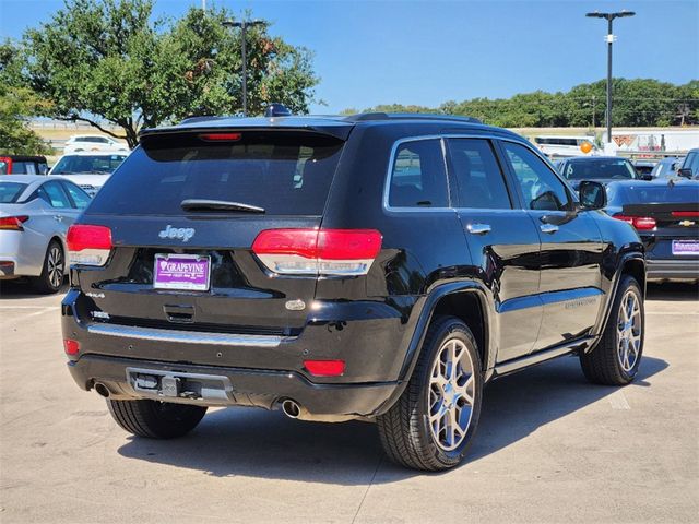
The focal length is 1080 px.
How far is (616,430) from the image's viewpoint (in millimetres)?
6609

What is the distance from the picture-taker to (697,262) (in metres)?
12.6

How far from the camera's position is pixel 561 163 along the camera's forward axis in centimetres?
2139

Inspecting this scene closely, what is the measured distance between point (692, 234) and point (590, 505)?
823cm

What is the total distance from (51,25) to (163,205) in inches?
1705

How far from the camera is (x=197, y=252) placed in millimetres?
5230

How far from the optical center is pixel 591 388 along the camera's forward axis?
7996 mm

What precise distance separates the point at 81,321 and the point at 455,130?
7.80ft

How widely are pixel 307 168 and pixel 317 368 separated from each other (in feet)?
3.25

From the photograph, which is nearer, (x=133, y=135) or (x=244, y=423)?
(x=244, y=423)

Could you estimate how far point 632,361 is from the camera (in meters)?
8.16

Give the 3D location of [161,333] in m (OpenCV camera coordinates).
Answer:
(-0.92, 0.35, 5.28)

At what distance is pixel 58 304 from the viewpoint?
1316cm

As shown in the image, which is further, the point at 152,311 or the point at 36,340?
the point at 36,340

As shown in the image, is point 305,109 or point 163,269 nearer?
point 163,269

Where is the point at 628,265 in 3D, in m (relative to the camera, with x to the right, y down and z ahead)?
(2.12, 0.03, 8.18)

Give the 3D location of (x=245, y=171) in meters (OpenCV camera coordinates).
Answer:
(-0.52, -0.45, 5.39)

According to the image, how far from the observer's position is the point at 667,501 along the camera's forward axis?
5160 millimetres

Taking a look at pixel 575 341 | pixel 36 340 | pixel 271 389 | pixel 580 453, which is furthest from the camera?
pixel 36 340

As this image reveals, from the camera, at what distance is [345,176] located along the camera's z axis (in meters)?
5.19

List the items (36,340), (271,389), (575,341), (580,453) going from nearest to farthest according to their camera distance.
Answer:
(271,389)
(580,453)
(575,341)
(36,340)

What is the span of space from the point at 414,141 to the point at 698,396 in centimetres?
323

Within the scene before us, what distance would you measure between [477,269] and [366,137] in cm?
101
